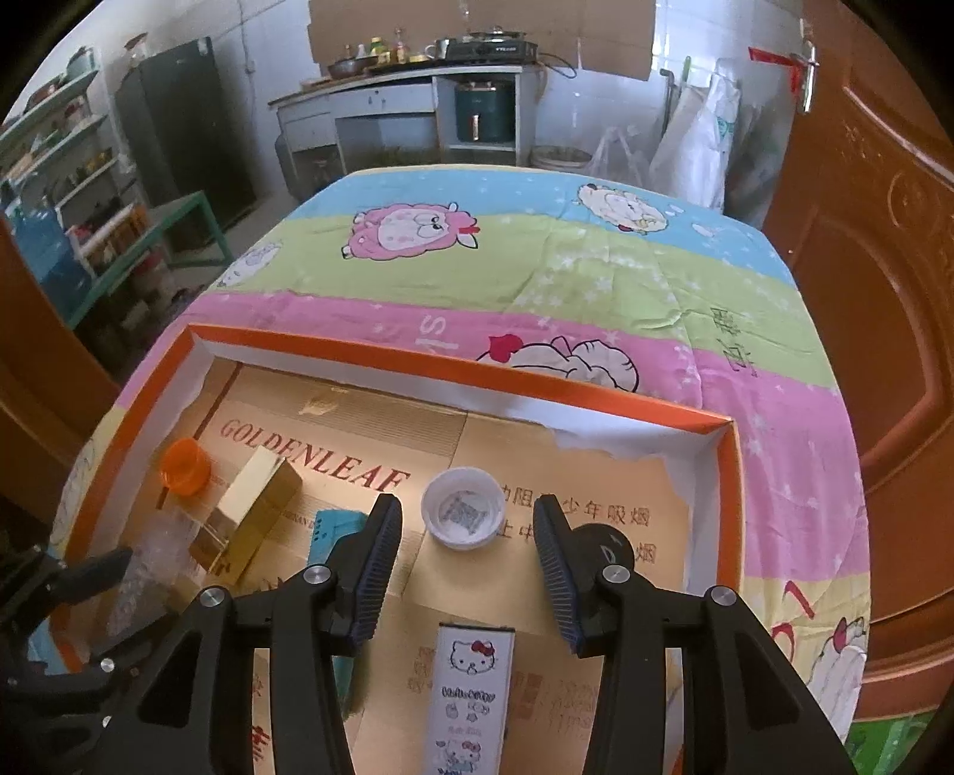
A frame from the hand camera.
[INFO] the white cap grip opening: 3 centimetres.
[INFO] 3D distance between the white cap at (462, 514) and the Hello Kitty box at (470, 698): 7 centimetres.
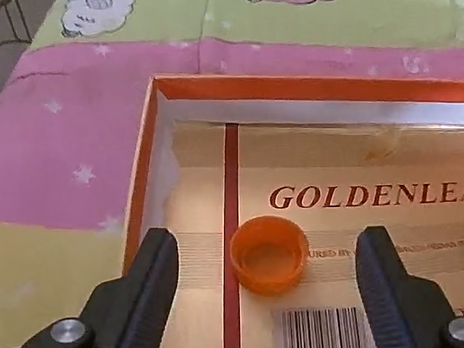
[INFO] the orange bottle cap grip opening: 3 centimetres.
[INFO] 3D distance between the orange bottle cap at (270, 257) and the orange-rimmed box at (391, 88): 10 centimetres.
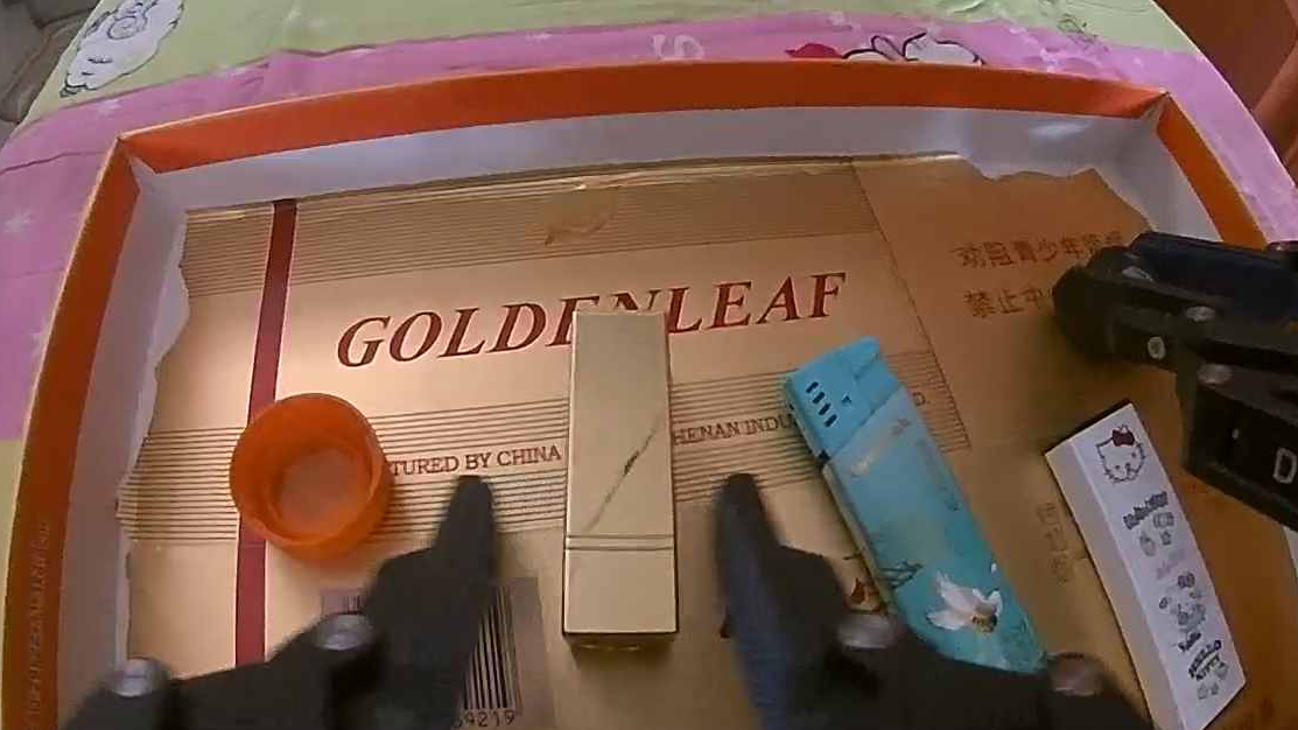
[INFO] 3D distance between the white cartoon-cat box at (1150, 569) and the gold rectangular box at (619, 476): 11 centimetres.
